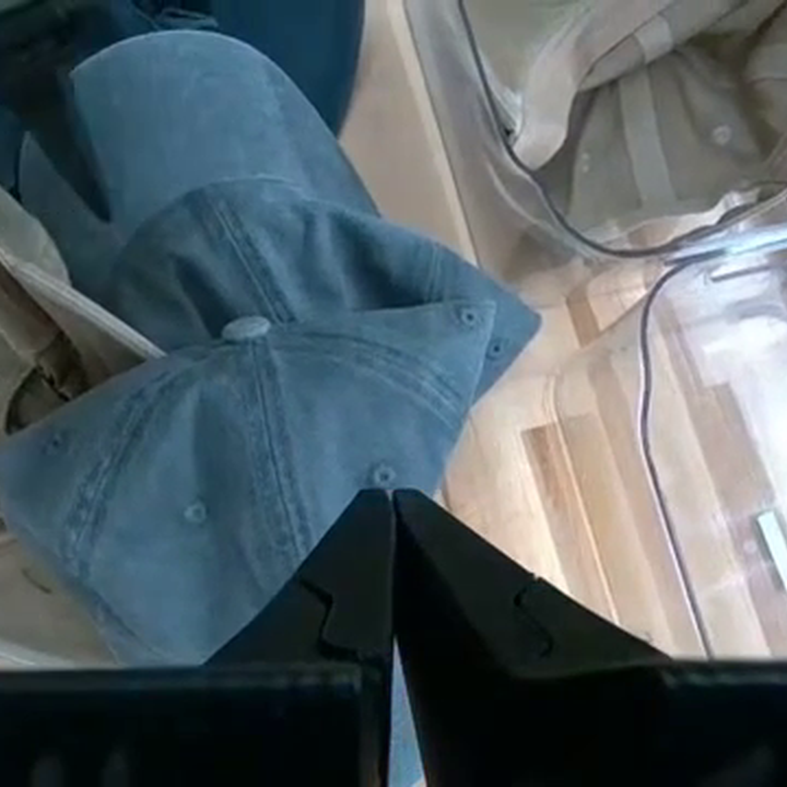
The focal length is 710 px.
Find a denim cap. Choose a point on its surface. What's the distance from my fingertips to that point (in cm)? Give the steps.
Where the fingertips would meet: at (399, 515), depth ≈ 10.9 cm
Denim cap: at (175, 488), depth ≈ 22.8 cm
Ahead = object depth - fingertip depth = 22.8 - 10.9 = 11.9 cm
Right of the fingertips ≈ -6.0 cm
Down from the fingertips ≈ 1.2 cm
Straight-line distance = √(ahead² + right² + down²) = √(11.9² + (-6.0)² + 1.2²) = 13.4 cm
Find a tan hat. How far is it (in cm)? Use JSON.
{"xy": [680, 101], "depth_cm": 35.0}
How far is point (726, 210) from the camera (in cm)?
33.4
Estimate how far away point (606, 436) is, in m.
0.354
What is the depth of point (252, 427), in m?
0.221
